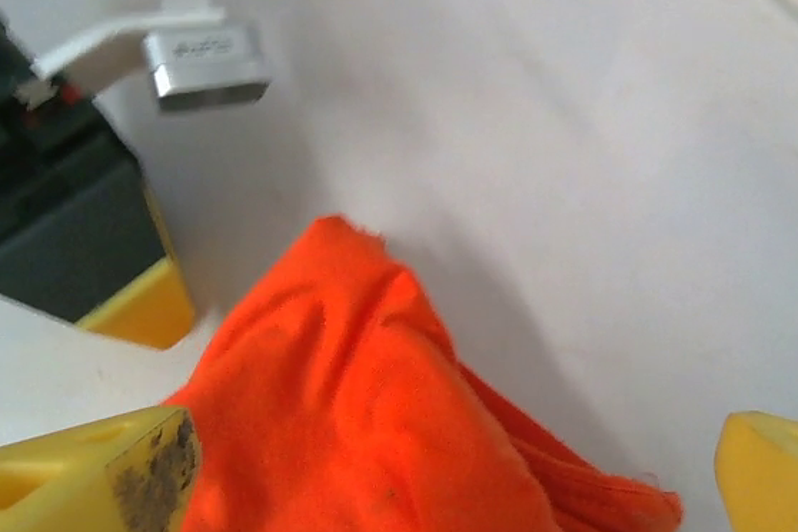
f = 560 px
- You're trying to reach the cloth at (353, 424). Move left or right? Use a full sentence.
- With the gripper as reference, the cloth at (353, 424) sits to the left.
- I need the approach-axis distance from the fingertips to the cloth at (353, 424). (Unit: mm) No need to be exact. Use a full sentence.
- Moving straight along its axis, the tool tip reaches the level of the cloth at (353, 424) after 71 mm.
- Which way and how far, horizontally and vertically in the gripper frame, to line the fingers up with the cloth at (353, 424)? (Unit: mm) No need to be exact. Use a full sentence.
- To line the gripper up with the cloth at (353, 424) in its own frame, it should move 34 mm to the left and 69 mm down.
